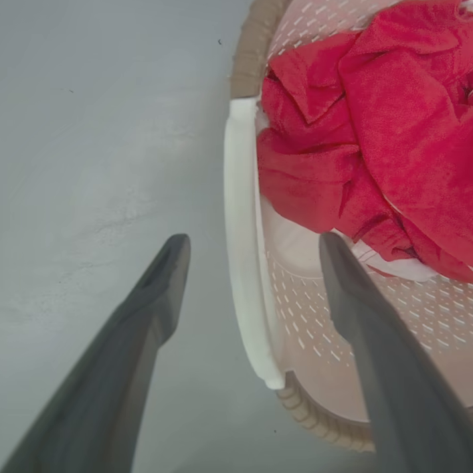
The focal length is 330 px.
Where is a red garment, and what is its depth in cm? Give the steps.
Pixel: (411, 147)
Edge pixels: (366, 29), (472, 281)
Apparent size = sqrt((472 - 366)**2 + (281 - 29)**2) = 273 px
Physical size ~ 21.7 cm
Depth = focal length * physical size / apparent size = 330 * 21.7 / 273 = 26.2 cm
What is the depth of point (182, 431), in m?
0.34
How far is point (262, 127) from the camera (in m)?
0.29
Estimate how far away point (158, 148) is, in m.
0.26
